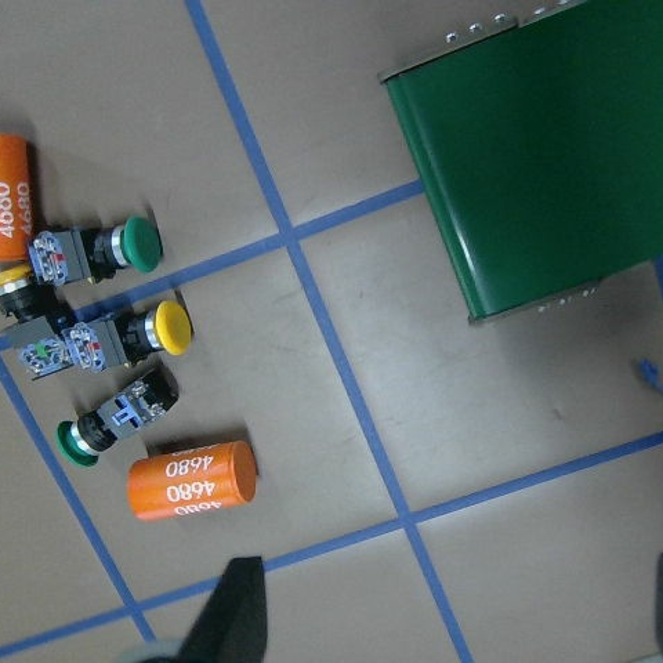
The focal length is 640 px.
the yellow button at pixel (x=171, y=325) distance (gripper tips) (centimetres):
33
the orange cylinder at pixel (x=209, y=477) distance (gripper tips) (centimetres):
32
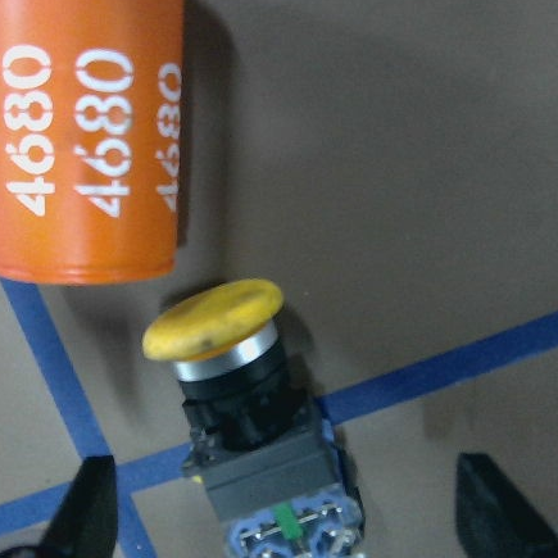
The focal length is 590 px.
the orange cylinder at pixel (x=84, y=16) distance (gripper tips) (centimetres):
12
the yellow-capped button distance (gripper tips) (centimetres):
5
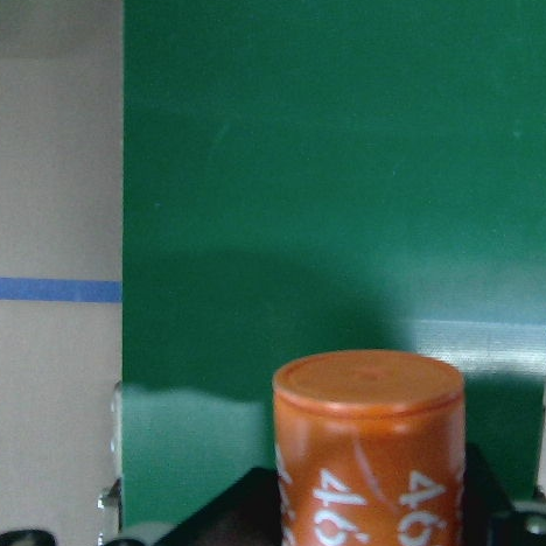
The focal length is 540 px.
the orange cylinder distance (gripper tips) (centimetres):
5
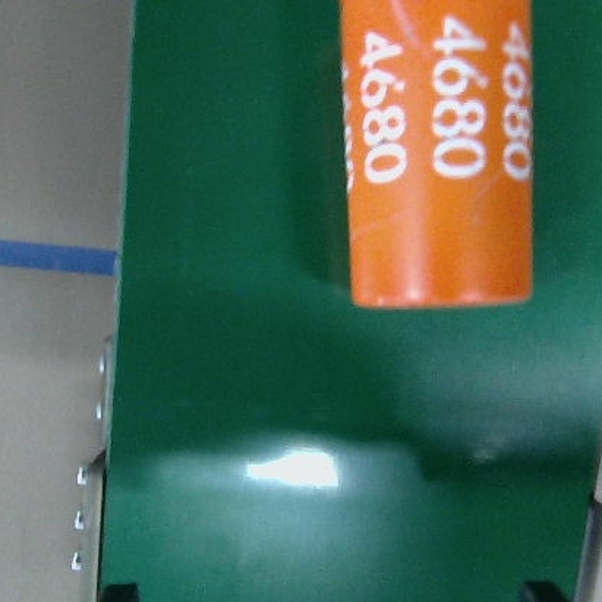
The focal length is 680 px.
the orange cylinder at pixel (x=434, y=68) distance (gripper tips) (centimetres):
13
